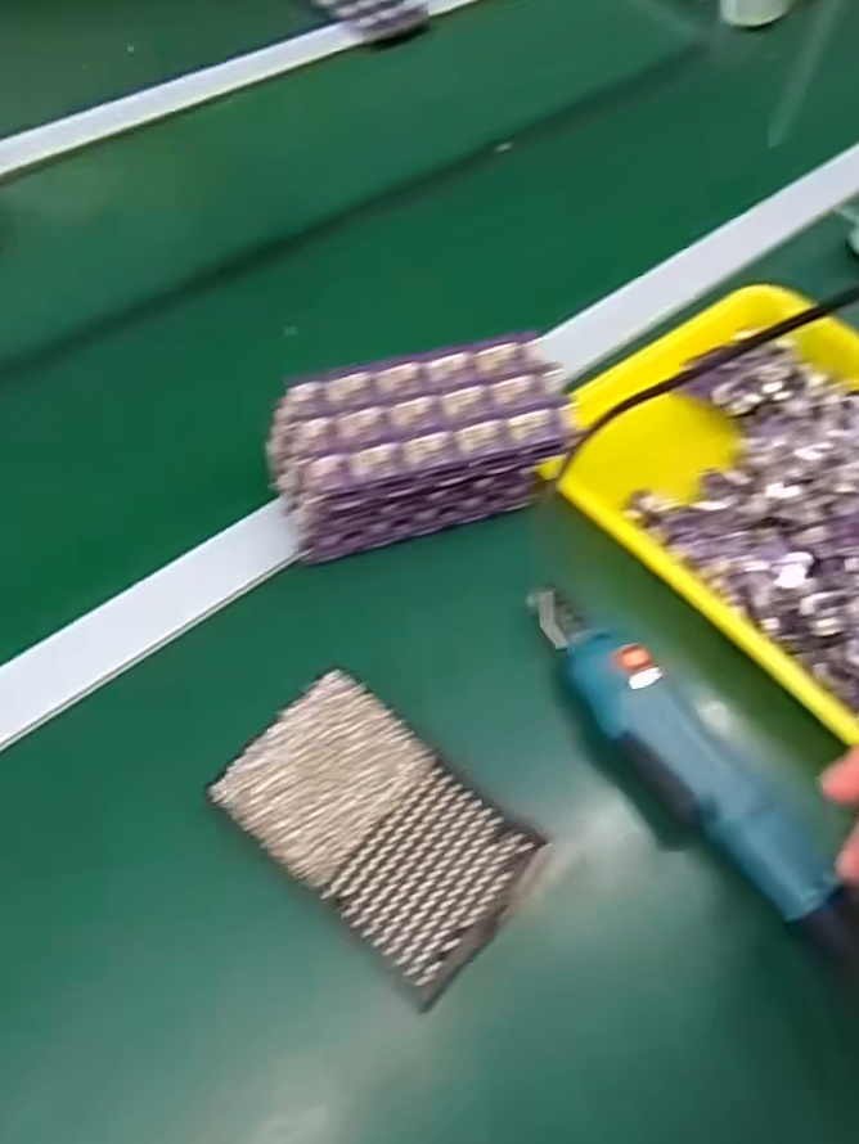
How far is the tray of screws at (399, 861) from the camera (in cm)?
38.1
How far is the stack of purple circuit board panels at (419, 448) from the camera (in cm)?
48.0
